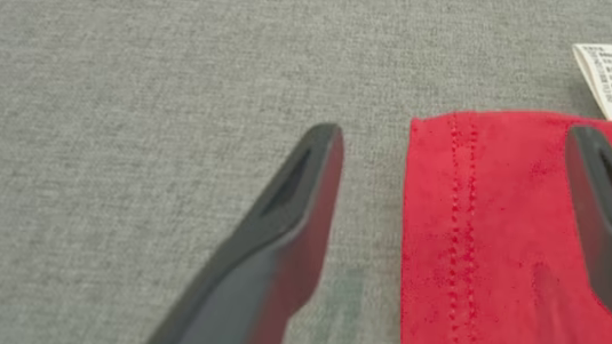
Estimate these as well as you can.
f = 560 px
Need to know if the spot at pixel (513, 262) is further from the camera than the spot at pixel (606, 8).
No.

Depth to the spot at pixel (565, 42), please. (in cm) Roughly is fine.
18 cm.

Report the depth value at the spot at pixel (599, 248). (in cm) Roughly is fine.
8 cm.

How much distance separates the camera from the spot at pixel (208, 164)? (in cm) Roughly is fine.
16 cm.

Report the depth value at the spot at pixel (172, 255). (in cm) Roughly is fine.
15 cm.

